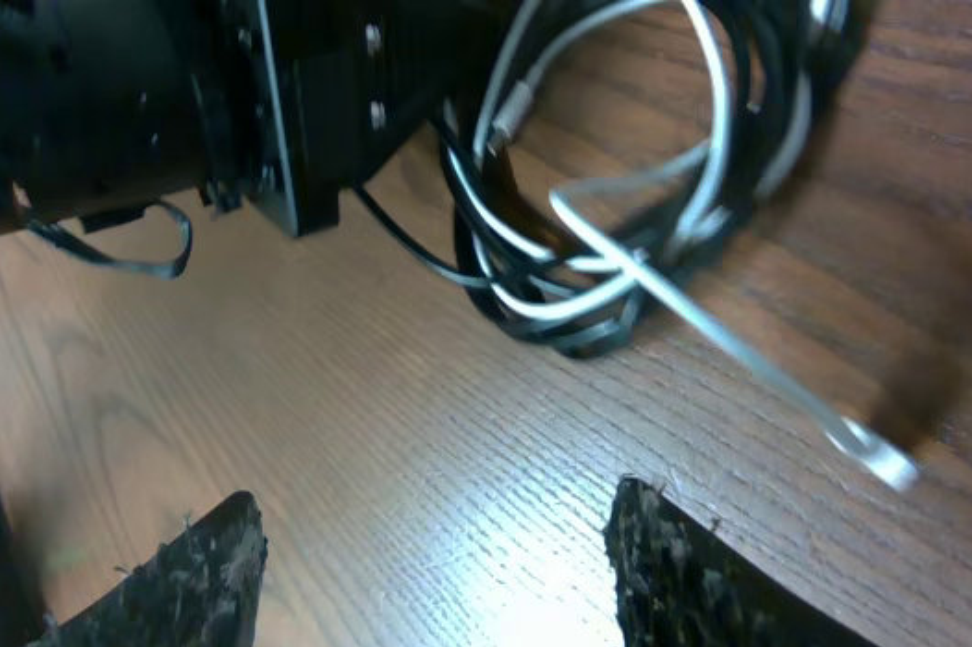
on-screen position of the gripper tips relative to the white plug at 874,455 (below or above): Below.
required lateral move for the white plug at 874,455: Right.
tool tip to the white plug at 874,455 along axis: 4.4 cm.
